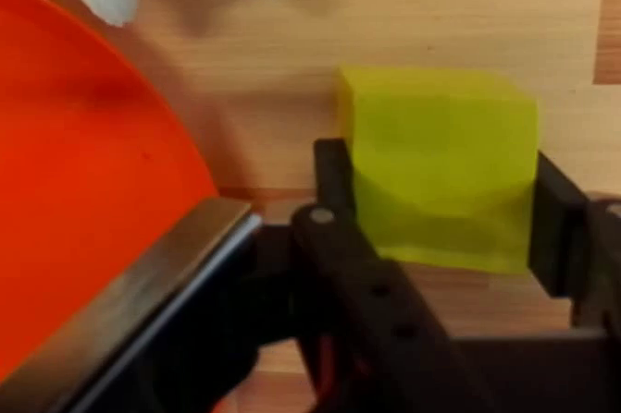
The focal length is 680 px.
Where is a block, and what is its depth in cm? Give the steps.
Location: (438, 124)
Edge pixels: (352, 164), (534, 174)
Apparent size = √((534 - 352)² + (174 - 164)²) = 182 px
True size ≈ 3.9 cm
Distance from the camera = focal length · true size / apparent size = 680 · 3.9 / 182 = 14.6 cm
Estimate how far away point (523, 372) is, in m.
0.09
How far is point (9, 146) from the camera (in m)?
0.21
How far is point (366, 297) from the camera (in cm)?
9.3
